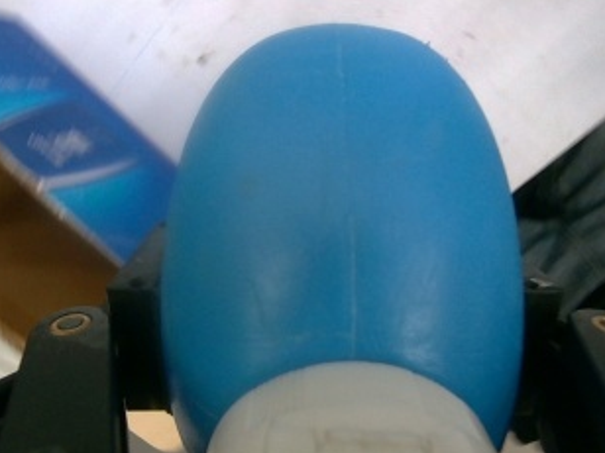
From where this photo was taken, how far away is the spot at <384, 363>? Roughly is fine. Roughly 6 centimeters from the viewpoint.
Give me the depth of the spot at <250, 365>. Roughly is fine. Roughly 6 centimeters.
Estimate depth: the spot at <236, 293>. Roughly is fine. It's 7 centimeters away.
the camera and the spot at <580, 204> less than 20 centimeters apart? No.
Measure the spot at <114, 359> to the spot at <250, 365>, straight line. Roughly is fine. About 2 centimeters.
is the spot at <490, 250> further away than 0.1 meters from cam No.
